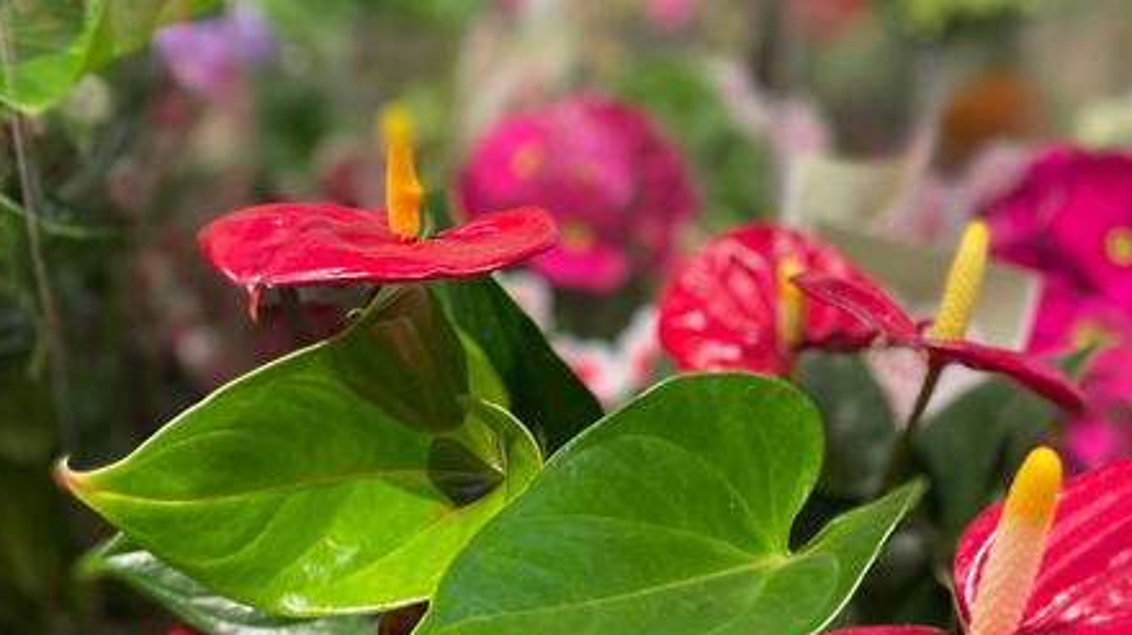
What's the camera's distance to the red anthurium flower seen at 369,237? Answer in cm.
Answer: around 52 centimetres
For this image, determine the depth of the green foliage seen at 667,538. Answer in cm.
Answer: around 50 centimetres
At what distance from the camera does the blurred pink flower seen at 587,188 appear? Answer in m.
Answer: around 0.91 metres
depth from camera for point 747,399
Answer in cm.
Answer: around 51 centimetres
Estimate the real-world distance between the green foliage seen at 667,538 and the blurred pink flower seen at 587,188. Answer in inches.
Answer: around 17 inches
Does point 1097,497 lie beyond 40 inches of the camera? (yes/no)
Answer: no
